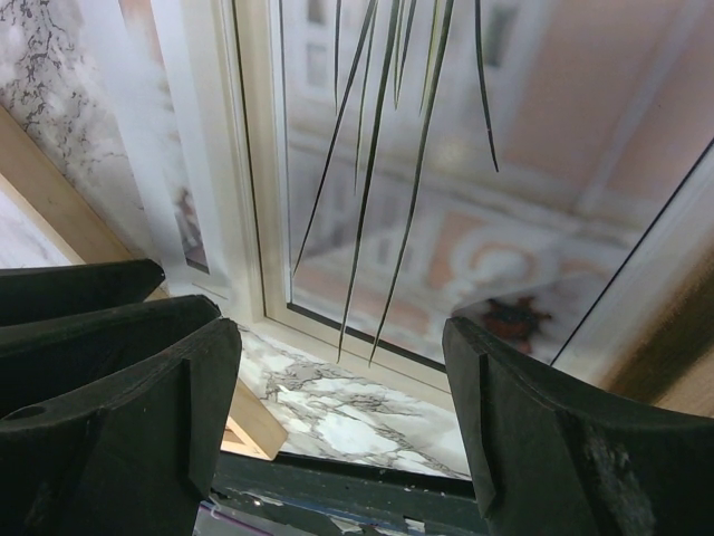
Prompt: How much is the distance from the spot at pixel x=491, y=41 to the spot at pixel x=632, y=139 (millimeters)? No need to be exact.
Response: 36

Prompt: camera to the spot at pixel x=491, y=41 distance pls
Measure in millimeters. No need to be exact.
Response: 92

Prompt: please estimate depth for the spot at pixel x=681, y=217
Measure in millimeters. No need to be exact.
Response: 97

